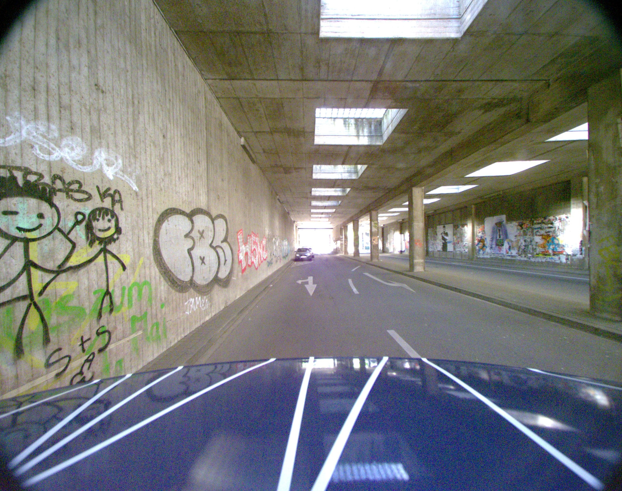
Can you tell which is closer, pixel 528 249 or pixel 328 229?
pixel 528 249

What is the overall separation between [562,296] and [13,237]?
34.2 feet

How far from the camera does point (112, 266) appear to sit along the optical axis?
2367mm

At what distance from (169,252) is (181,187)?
3.72 ft

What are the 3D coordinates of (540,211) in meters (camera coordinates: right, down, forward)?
(13.19, -2.11, 12.62)

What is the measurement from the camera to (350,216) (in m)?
25.3

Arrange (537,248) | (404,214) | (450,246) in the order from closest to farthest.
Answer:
1. (537,248)
2. (450,246)
3. (404,214)

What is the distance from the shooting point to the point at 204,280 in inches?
173

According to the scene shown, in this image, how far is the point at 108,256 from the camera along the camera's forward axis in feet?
7.62

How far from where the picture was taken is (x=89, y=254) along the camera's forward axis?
83.2 inches

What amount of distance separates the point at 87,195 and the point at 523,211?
19.2 meters

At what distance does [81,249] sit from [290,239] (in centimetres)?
2115

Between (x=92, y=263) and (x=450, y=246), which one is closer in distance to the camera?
(x=92, y=263)

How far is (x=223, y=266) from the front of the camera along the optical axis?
17.5 feet

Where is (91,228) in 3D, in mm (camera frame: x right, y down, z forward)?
(-2141, -192, 2121)

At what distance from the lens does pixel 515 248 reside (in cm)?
1424

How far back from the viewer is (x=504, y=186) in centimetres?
1326

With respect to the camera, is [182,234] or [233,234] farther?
[233,234]

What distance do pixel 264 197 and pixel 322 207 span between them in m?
8.86

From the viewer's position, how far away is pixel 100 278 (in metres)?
2.22

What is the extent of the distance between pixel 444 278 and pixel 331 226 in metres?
33.3

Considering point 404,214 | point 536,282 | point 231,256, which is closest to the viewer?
point 231,256

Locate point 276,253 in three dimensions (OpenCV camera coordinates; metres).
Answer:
(-2.26, 0.32, 13.81)
